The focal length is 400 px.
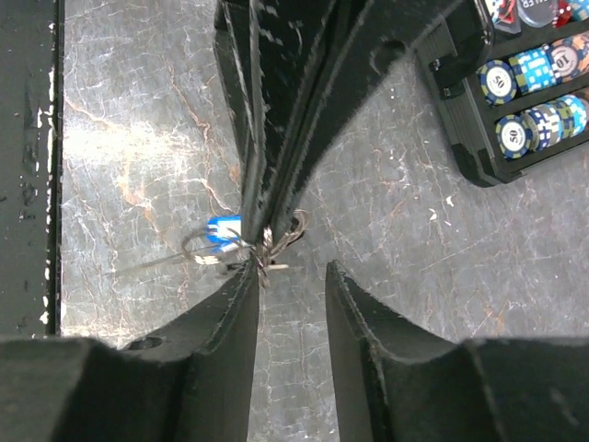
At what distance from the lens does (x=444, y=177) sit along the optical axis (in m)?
0.40

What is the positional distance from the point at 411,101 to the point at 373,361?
375mm

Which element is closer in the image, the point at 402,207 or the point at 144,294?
the point at 144,294

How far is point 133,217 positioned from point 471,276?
323mm

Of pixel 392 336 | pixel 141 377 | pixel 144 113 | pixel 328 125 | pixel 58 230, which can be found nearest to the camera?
pixel 141 377

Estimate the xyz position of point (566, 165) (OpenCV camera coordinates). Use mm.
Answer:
(305, -62, 441)

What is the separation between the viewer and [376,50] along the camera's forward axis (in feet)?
0.32

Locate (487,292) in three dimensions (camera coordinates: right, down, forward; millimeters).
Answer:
(197, 73, 403)

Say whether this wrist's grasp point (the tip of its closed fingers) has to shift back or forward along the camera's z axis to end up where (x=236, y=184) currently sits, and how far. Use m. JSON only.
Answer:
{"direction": "forward", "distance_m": 0.194}

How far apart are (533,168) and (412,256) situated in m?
0.14

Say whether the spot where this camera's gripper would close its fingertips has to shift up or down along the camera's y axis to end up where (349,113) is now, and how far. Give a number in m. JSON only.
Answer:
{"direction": "up", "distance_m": 0.047}

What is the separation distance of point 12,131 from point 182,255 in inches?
6.23

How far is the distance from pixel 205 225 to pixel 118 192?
0.07 meters

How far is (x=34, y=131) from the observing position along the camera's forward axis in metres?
0.30

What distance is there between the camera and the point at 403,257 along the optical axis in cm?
38.0

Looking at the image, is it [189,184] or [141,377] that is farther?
[189,184]

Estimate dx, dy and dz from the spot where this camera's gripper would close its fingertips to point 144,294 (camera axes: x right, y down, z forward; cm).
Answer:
(-11.9, 4.1, 16.8)

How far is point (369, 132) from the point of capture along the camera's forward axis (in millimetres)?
380

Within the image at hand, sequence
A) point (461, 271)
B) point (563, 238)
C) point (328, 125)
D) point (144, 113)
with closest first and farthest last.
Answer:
point (328, 125) → point (144, 113) → point (461, 271) → point (563, 238)

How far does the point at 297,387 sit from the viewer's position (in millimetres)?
345

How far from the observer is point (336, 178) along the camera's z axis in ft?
1.21

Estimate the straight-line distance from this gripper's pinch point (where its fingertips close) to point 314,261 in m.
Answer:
0.21

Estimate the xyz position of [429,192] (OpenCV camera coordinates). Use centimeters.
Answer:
(13.4, -2.8, 39.2)

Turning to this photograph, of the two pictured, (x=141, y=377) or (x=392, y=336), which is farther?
(x=392, y=336)

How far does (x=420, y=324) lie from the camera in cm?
38.0

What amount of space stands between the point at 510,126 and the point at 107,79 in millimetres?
351

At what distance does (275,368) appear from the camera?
1.119ft
